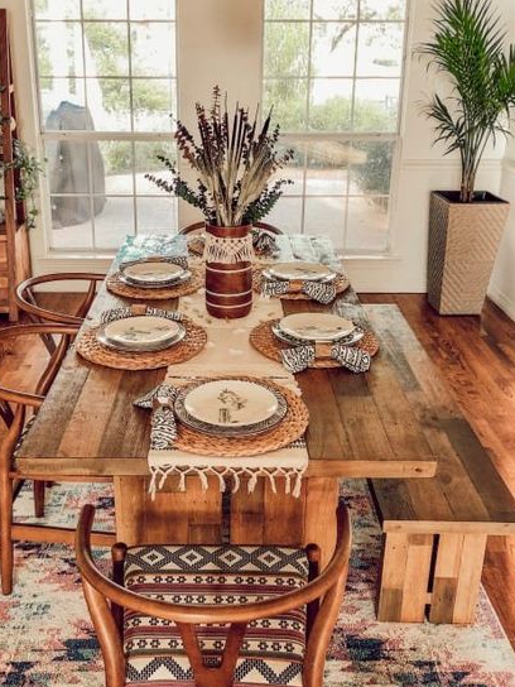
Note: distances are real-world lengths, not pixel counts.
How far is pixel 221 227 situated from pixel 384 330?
2.00 ft

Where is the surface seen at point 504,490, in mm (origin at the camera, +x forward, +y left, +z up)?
(2302, -705, -419)

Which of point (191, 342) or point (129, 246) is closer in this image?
point (191, 342)

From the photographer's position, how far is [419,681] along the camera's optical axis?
2132mm

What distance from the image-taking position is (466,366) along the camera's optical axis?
4086 mm

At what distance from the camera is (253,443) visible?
173 centimetres

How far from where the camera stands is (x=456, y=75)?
171 inches

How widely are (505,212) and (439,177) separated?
57 centimetres

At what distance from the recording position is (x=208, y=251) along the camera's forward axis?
2450mm

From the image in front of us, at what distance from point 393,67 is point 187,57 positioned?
1.26m

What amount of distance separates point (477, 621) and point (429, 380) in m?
0.76

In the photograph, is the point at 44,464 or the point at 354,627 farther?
the point at 354,627

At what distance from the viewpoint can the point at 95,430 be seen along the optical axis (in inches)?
71.1

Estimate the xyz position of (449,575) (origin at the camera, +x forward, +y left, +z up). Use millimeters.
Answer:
(2292, -546, -658)

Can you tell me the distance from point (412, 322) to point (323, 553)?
265 centimetres

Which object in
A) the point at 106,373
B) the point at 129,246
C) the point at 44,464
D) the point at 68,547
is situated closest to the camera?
the point at 44,464

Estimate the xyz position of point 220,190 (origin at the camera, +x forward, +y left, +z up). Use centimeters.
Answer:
(236, 11, 47)

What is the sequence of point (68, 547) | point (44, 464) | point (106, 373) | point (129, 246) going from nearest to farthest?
1. point (44, 464)
2. point (106, 373)
3. point (68, 547)
4. point (129, 246)

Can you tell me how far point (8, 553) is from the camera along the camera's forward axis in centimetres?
233

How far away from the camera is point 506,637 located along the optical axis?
231 centimetres

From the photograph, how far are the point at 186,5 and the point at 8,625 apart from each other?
357cm

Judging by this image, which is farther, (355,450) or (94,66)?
(94,66)

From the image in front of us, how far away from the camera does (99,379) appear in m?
2.06
